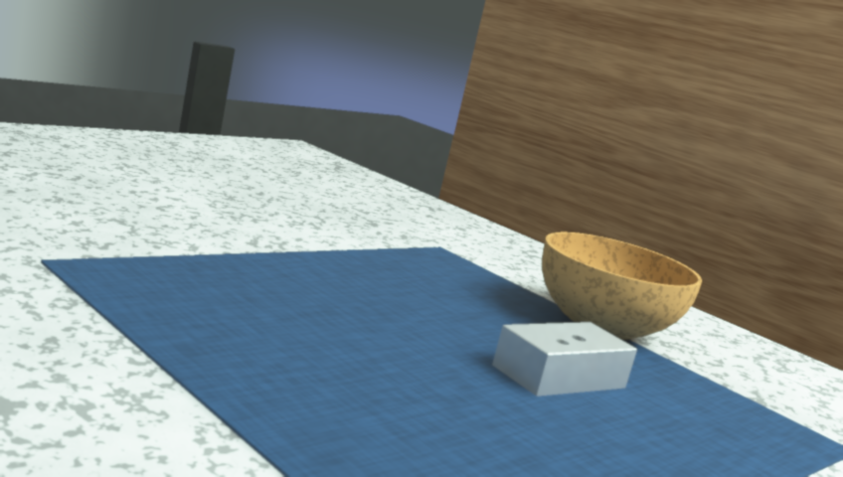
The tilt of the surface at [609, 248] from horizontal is 87°.
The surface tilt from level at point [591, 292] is 78°.
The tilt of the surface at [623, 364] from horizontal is 90°.
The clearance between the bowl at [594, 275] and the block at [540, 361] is 2.7 cm.
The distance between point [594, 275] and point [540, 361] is 10.2 cm.
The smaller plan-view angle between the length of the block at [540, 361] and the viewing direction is 52°.
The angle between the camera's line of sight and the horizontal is 14°.
